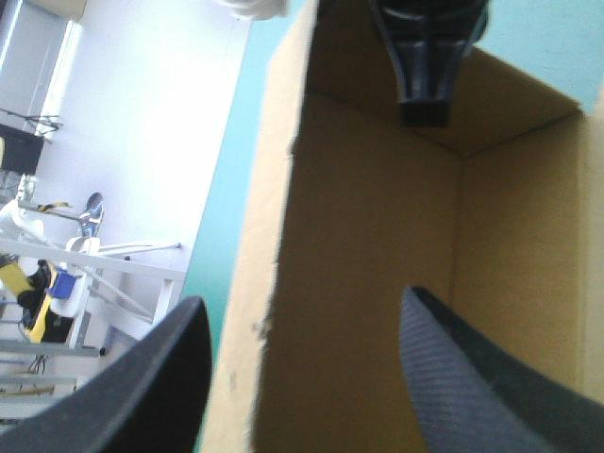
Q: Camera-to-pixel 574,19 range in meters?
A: Pixel 574,19 lies at roughly 0.37 m from the camera.
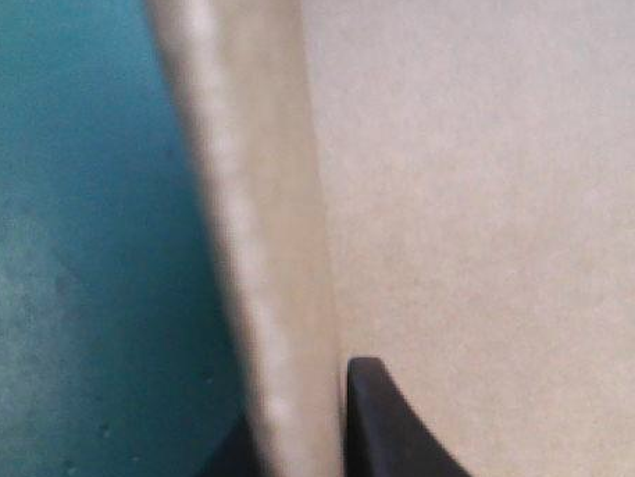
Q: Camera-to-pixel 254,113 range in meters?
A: Pixel 254,113 lies at roughly 0.16 m from the camera.
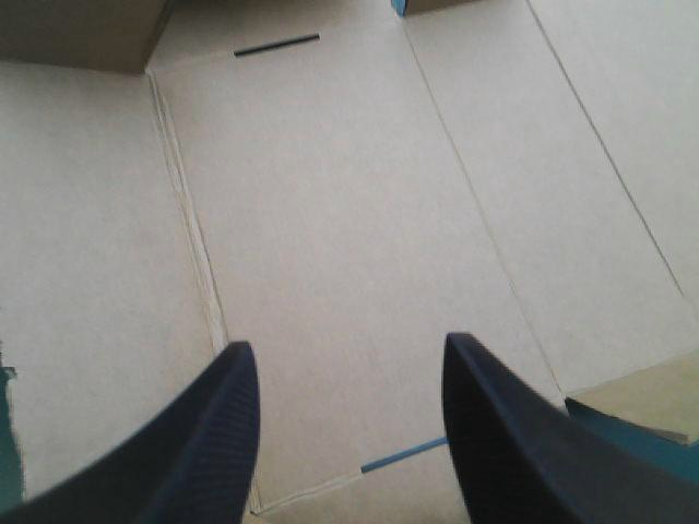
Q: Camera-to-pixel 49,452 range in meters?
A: Pixel 49,452 lies at roughly 0.29 m from the camera.
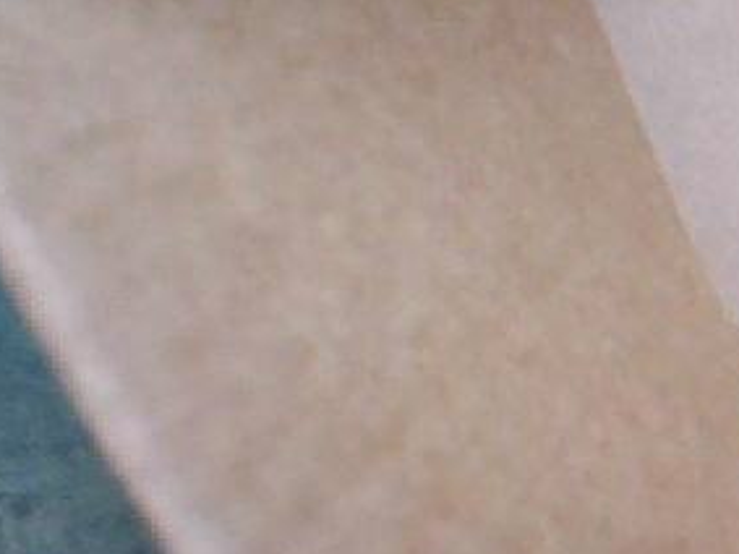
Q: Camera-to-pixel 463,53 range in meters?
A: Pixel 463,53 lies at roughly 0.13 m from the camera.
